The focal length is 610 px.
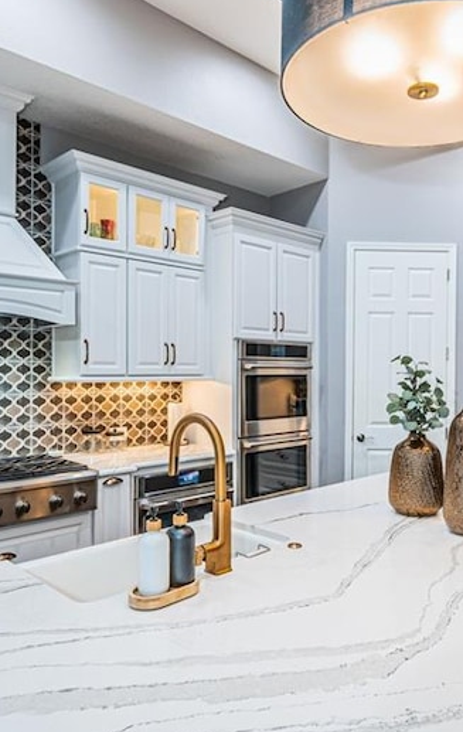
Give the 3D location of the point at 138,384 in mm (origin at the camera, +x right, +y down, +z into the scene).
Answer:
(-564, 123, 3922)

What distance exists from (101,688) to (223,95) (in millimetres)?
3227

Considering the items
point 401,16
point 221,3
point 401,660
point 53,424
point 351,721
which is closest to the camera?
point 351,721

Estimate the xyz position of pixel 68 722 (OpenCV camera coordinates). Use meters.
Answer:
(-0.22, 0.48, 0.84)

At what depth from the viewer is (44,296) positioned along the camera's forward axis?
3.13 metres

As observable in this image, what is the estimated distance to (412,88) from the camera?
131 centimetres

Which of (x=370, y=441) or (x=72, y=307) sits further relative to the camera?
(x=370, y=441)

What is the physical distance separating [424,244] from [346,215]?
577mm

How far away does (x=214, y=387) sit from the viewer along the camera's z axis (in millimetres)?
3919

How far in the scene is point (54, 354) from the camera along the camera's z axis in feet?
11.6

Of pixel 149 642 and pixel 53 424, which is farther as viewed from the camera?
pixel 53 424

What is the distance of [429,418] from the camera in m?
1.88

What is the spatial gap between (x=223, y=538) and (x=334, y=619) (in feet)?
1.17

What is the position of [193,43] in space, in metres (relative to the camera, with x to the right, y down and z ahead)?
(-0.18, -1.71, 3.33)

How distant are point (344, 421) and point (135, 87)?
7.79ft

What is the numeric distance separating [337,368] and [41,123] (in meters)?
2.32

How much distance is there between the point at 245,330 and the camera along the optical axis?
3795 mm

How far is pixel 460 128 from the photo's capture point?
1488 millimetres

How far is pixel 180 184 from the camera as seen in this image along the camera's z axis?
143 inches

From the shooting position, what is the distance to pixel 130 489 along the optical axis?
10.5ft

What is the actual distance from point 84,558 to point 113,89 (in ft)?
7.47

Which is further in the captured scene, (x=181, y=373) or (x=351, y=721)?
(x=181, y=373)

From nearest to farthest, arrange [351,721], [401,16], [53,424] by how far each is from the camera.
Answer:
[351,721]
[401,16]
[53,424]
